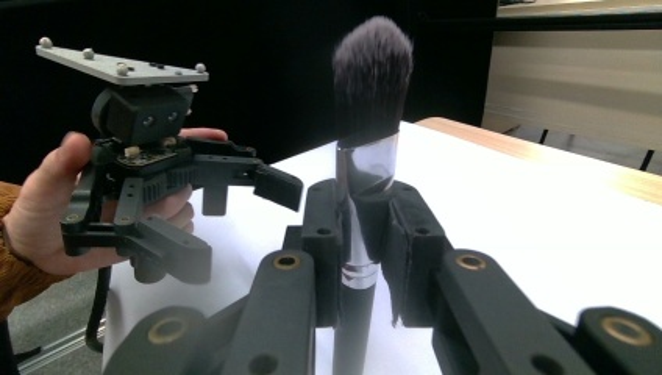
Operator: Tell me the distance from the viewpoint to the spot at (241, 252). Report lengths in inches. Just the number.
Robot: 14.3
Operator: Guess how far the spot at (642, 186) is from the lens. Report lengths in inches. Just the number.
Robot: 15.2
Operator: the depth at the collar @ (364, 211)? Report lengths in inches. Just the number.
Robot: 3.2
